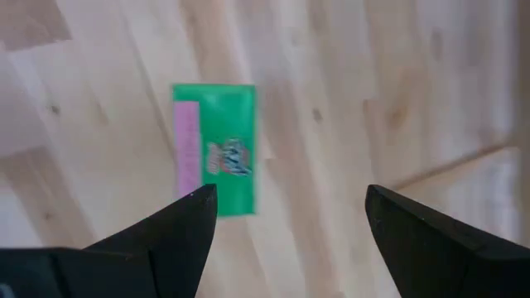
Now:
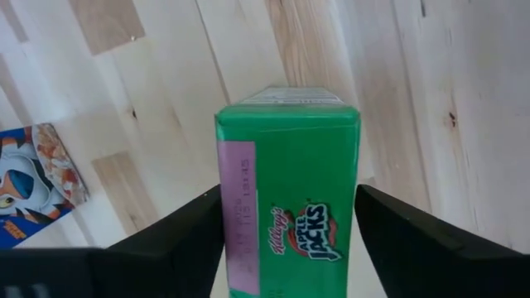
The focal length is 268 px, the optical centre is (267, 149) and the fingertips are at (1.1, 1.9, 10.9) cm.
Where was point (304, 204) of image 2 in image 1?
[228, 139]
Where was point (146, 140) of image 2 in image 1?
[68, 135]
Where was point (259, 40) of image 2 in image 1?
[179, 49]
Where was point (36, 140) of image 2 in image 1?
out of view
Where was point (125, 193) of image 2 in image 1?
[39, 191]
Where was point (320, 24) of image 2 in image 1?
[226, 43]
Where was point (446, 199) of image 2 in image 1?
[319, 173]
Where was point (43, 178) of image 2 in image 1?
out of view
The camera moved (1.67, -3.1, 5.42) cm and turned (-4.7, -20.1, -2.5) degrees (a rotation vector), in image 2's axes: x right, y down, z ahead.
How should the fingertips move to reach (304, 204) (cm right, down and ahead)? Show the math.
Match in image 1: (228, 139)
Lens distortion: small
With the camera's turn undone = (228, 139) rotated by (4.7, 20.1, 2.5) degrees = (324, 117)
Shift in y = 117 - 204 = -87 px
Pixels from centre = 117 - 149 = -32 px
Depth = (focal length * move down - pixels from centre * move ahead) / shift = (268 * (-3.1) - (-32) * 5.42) / (-87) = (-830.8 - (-173.44)) / (-87) = -657.36 / (-87) = 7.6 cm
Right of the camera = (x - centre x) * depth / focal length = (304 - 267) * 7.6 / 268 = 1.0 cm
Down from the camera = (y - centre y) * depth / focal length = (204 - 149) * 7.6 / 268 = 1.6 cm
From the fingertips = (right, down, depth) - fingertips = (1.0, 1.6, 7.6) - (1.1, 1.9, 10.9) = (-0.1, -0.3, -3.3) cm
Is that point where the fingertips would close? maybe
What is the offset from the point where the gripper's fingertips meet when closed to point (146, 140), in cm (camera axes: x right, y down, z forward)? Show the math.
Match in image 1: (68, 135)
Lens distortion: small
With the camera's turn undone = (68, 135) rotated by (4.7, 20.1, 2.5) degrees = (188, 111)
Shift in x = 188 - 146 = 42 px
Pixels from centre = 188 - 267 = -79 px
Depth = (focal length * move right - pixels from centre * move ahead) / shift = (268 * 1.67 - (-79) * 5.42) / 42 = (447.56 - (-428.18)) / 42 = 875.74 / 42 = 20.9 cm
Right of the camera ≈ -9.6 cm
Down from the camera ≈ -0.7 cm
From the fingertips = (right, down, depth) - fingertips = (-9.6, -0.7, 20.9) - (1.1, 1.9, 10.9) = (-10.7, -2.6, 10.0) cm
Is that point where the fingertips would close? no
